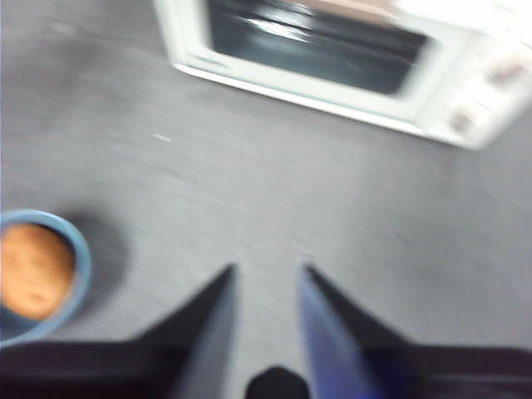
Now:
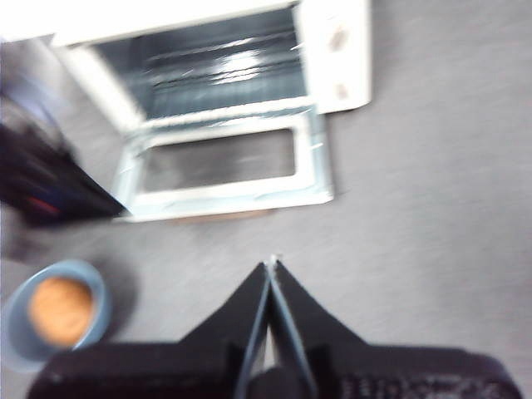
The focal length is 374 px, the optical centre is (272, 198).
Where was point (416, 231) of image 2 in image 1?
[470, 317]
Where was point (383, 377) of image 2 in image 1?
on the gripper
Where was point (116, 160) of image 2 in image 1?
[148, 86]
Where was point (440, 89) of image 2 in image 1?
out of view
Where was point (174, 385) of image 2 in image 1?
on the gripper
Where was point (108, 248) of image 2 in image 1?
[111, 197]
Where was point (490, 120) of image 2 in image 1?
out of view
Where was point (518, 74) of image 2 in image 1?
out of view
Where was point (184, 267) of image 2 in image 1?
[196, 258]
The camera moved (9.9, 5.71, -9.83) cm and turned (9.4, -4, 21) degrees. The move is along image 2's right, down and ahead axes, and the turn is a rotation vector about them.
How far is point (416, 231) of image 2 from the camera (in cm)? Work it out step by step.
Same point in image 1: (470, 317)
Lens distortion: small
Without the rotation = (470, 317) rotated by (-9.4, 4, -21) degrees = (561, 300)
Parallax in x = 561 − 416 = 145 px
Pixels from centre = 561 − 272 = 289 px
Depth = (focal length × move right − pixels from centre × move ahead) ÷ parallax = (374 × 9.9 − 289 × (-9.83)) ÷ 145 = (3702.6 − (-2840.87)) ÷ 145 = 6543.47 ÷ 145 = 45.1 cm
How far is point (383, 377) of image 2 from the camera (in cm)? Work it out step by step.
Same point in image 1: it moves with the camera, so can't triangulate
Estimated depth ≈ 5.3 cm
